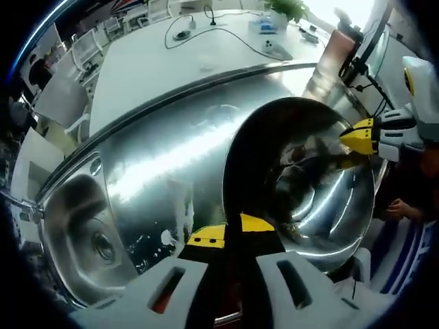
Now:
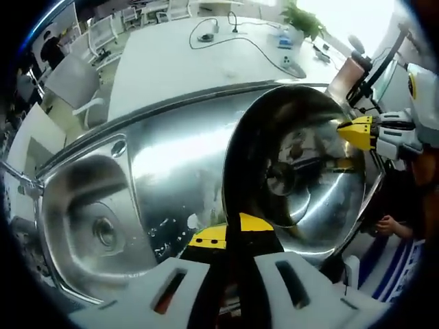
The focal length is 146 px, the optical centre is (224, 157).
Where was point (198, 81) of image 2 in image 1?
[172, 81]
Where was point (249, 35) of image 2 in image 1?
[228, 25]
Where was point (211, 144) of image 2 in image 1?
[180, 150]
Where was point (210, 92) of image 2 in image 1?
[178, 91]
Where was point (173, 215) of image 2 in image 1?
[147, 231]
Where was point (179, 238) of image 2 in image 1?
[155, 254]
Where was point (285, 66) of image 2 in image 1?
[268, 51]
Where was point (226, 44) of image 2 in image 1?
[201, 38]
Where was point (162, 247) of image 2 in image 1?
[142, 263]
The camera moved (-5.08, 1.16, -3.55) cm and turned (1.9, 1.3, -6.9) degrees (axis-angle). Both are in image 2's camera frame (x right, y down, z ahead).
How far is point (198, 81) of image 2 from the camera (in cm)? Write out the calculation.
In image 1: (172, 81)
Lens distortion: too large to triangulate
Depth by eye ~ 38.7 cm
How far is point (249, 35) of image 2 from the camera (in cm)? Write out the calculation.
In image 1: (228, 25)
Lens distortion: too large to triangulate
Depth by eye ~ 63.1 cm
